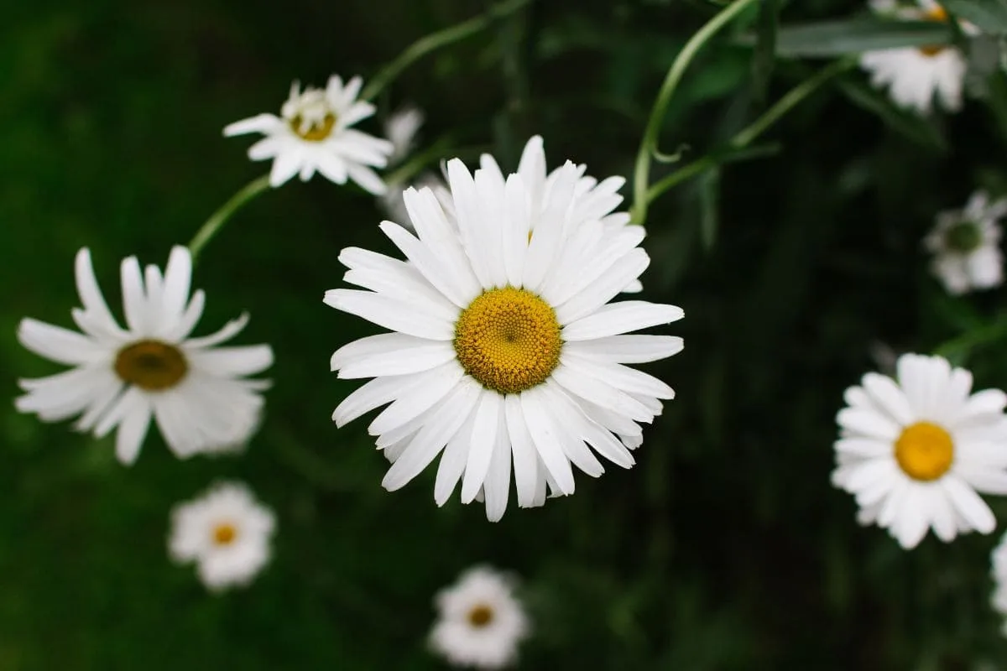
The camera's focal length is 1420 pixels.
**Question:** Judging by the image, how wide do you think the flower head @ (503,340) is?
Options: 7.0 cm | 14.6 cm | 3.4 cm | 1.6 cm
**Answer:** 7.0 cm

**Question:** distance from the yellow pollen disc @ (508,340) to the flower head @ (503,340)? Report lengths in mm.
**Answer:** 1 mm

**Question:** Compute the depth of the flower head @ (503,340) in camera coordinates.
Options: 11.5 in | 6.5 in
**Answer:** 11.5 in

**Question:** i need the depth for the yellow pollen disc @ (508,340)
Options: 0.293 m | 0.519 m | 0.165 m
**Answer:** 0.293 m

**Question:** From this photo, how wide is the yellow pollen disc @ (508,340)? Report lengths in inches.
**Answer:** 0.9 in

